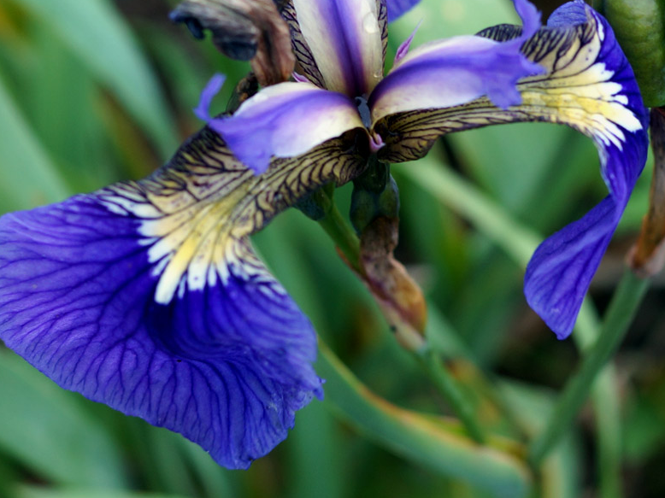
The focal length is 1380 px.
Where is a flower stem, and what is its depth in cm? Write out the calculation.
Pixel: (420, 351)
Endpoints: (324, 206), (483, 442)
Apparent size = √((483 − 324)² + (442 − 206)²) = 285 px
Real size ≈ 3.9 cm
Distance from the camera = focal length × real size ÷ apparent size = 1380 × 3.9 ÷ 285 = 18.9 cm
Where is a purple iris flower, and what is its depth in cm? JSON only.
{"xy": [196, 217], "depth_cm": 16.5}
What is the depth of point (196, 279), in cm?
16.1
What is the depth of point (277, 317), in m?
0.16
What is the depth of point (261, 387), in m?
0.16
